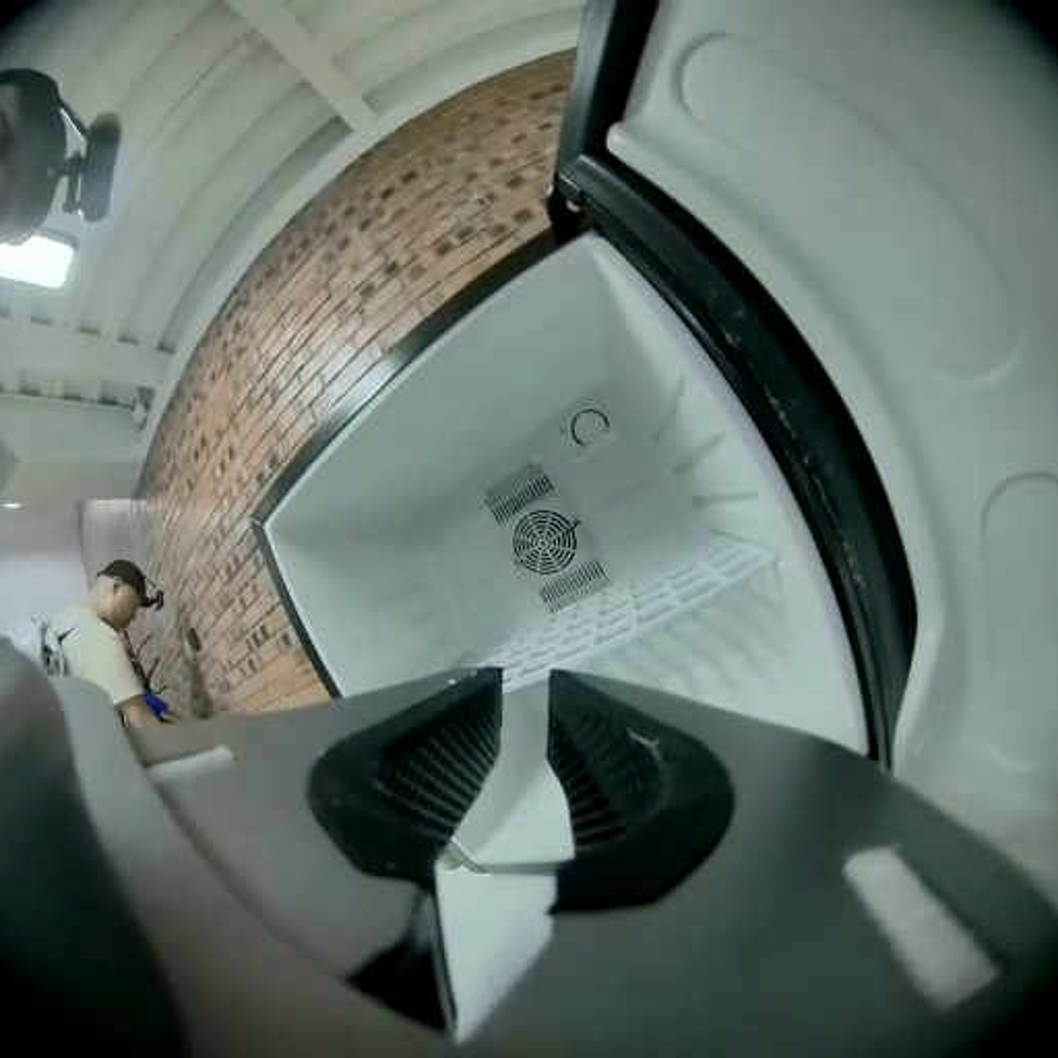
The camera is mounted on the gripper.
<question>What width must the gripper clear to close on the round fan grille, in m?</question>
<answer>Around 0.079 metres</answer>
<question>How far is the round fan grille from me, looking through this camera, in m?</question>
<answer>Around 0.386 metres</answer>
